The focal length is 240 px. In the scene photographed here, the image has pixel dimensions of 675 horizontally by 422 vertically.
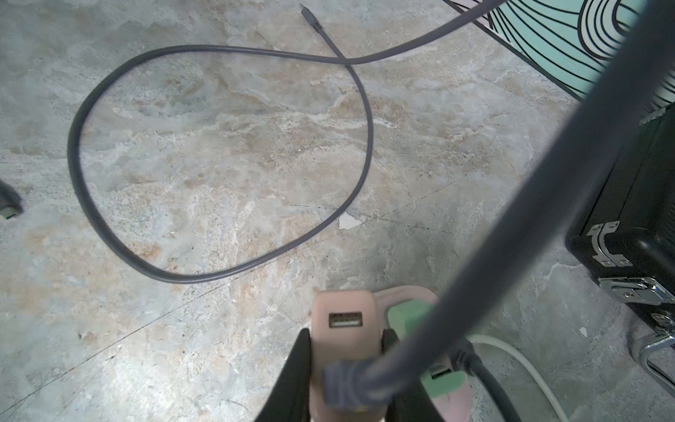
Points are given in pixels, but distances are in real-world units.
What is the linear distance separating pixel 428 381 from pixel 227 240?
17.5 cm

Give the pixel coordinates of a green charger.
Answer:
(405, 314)

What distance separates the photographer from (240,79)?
0.241m

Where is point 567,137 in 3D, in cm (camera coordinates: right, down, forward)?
(4.0, -1.2, 4.2)

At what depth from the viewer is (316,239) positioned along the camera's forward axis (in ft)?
0.695

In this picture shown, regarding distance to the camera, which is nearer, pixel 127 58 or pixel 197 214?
pixel 197 214

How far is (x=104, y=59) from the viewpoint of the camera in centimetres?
22.0

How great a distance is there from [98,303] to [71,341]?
0.081ft

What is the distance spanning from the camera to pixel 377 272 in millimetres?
214

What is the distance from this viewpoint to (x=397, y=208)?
234mm

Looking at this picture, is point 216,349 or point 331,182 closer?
point 216,349

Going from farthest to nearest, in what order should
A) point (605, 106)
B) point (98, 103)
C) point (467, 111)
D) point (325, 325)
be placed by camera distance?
point (467, 111) → point (98, 103) → point (325, 325) → point (605, 106)

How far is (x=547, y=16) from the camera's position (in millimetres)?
304

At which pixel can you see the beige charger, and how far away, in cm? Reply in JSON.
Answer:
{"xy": [345, 302], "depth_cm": 8.8}

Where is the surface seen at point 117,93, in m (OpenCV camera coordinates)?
(-0.204, -0.097, 0.214)

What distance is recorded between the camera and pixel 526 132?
294 millimetres

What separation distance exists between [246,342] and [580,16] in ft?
1.614

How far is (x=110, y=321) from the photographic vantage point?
16.8 centimetres

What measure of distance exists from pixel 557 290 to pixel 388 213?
0.191m
